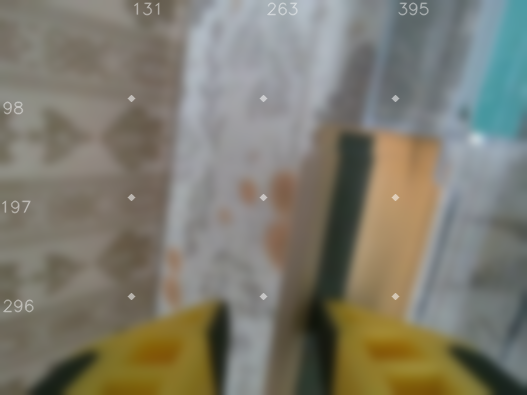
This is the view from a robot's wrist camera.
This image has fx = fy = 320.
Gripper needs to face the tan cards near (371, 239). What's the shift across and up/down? Right 29 millimeters, up 19 millimeters
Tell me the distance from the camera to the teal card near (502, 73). 76 millimeters
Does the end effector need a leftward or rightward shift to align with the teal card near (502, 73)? Right
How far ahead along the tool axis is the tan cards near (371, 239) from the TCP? 11 millimeters
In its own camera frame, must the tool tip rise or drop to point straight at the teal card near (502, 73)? Up
